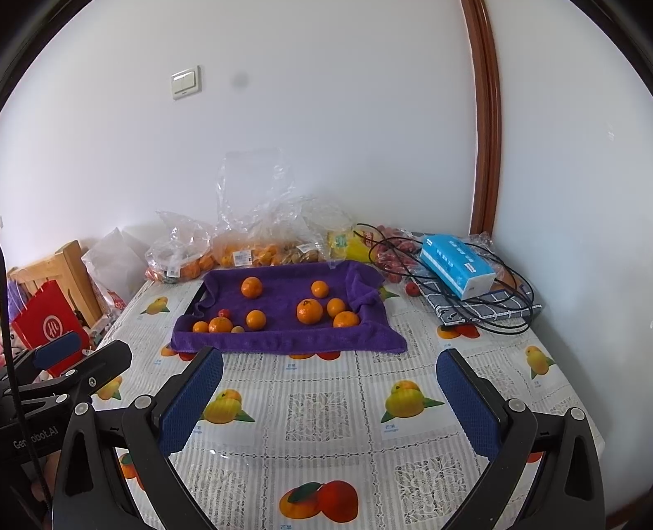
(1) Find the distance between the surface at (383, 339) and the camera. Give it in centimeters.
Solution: 36.5 cm
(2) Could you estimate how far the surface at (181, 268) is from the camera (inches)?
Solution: 21.8 in
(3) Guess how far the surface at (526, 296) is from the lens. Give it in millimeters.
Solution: 418 mm
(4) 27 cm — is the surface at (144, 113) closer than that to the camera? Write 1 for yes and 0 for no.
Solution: 0
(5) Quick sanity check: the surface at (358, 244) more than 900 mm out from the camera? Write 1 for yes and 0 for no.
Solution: 0
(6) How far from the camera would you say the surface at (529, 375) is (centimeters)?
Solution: 26.8 cm
